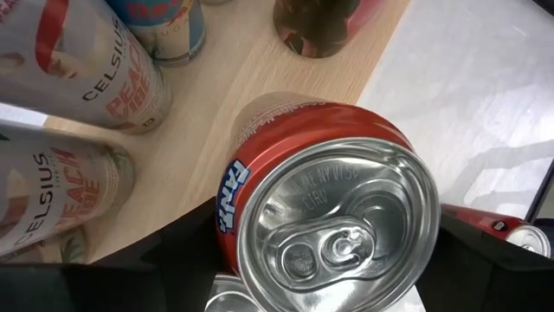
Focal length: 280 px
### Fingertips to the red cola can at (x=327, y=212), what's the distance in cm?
3.8 cm

